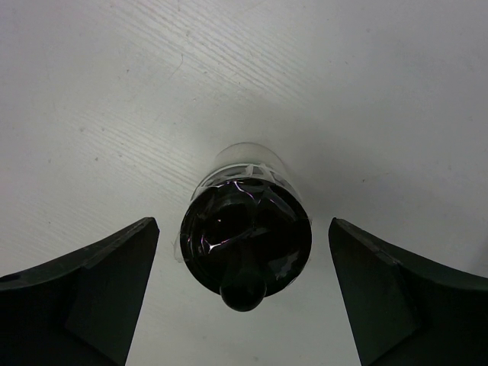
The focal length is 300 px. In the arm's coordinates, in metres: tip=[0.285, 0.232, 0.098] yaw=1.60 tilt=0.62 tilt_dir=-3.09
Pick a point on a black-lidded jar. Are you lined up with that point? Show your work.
Black-lidded jar: at (246, 232)
Spot straight below the gripper: (241, 223)
Offset right in the picture ≈ 0.003 m
Offset up in the picture ≈ 0.005 m (measured in the arm's xy plane; from this camera angle, the point appears below the landing spot)
Picture right, in the arm's axes = (cos(yaw), sin(yaw)) = (cos(1.60), sin(1.60)) = (-0.029, 1.000)
Picture up, in the arm's axes = (-sin(yaw), cos(yaw)) = (-1.000, -0.029)
Move = offset right × picture right + offset up × picture up = 0.003 × (-0.029, 1.000) + 0.005 × (-1.000, -0.029) = (-0.005, 0.003) m
Goal = tip + move = (0.285, 0.232) + (-0.005, 0.003) = (0.280, 0.235) m
Distance to move = √((-0.005)² + 0.003²) = 0.006 m
Lined up (within 0.02 m)? 0.006 < 0.02, so yes
